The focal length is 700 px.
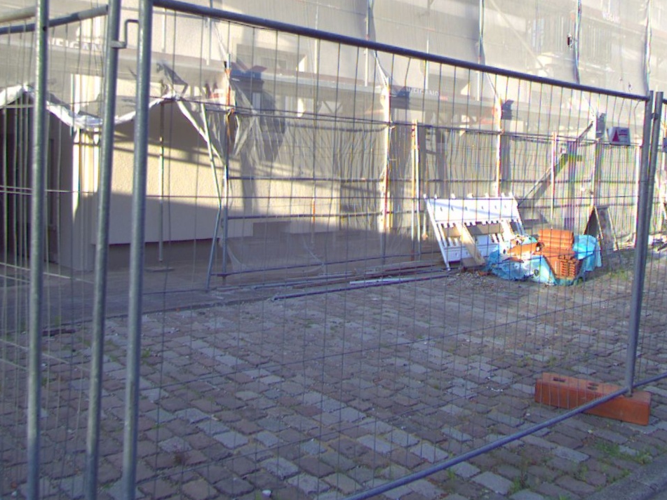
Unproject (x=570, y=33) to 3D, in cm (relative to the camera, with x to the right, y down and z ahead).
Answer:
(443, -390, 1292)

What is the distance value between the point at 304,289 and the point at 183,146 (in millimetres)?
2788

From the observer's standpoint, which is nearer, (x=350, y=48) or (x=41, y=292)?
(x=41, y=292)

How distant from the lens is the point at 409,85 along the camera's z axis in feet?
32.4

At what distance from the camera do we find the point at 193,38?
9143 millimetres

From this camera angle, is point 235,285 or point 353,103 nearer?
point 235,285

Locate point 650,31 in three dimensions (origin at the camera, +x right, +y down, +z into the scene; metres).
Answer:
(6.87, -4.56, 15.05)

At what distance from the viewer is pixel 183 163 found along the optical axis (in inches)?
364

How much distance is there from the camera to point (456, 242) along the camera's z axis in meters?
10.4

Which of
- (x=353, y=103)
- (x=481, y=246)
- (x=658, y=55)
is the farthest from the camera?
(x=658, y=55)

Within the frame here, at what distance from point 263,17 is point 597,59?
500 inches

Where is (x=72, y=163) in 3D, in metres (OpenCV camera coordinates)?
(-3.34, -1.06, 8.71)

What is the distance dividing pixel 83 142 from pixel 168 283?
2208mm

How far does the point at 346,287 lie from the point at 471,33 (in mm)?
5005

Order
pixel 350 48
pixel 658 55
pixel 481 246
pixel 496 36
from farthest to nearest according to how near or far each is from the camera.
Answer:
pixel 658 55, pixel 496 36, pixel 350 48, pixel 481 246

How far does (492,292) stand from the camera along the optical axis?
8415 millimetres

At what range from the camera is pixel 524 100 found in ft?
39.1

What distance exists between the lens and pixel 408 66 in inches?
474

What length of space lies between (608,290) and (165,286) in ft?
17.6

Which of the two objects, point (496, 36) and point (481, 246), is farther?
point (496, 36)

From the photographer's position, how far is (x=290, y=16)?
7.80 feet

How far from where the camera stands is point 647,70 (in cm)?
1489

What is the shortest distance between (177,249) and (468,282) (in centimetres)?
388
